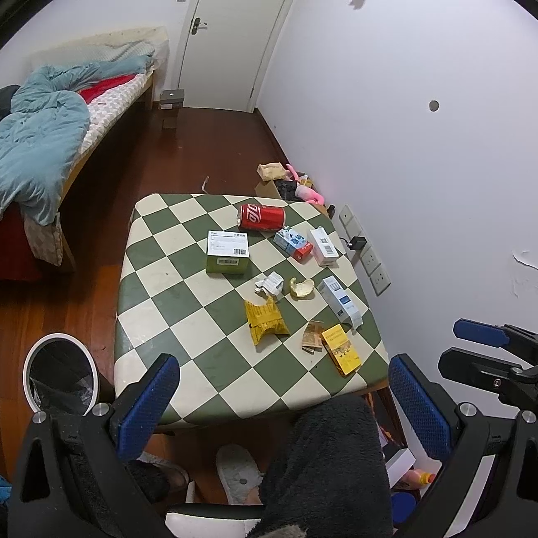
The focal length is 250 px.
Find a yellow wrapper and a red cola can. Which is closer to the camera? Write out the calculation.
Yellow wrapper: at (265, 320), depth ≈ 44.5 cm
Red cola can: at (251, 217), depth ≈ 58.6 cm
Compare the depths: 44.5 < 58.6
Answer: yellow wrapper
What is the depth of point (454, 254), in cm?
63.9
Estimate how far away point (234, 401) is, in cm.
39.0
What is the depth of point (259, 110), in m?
2.207
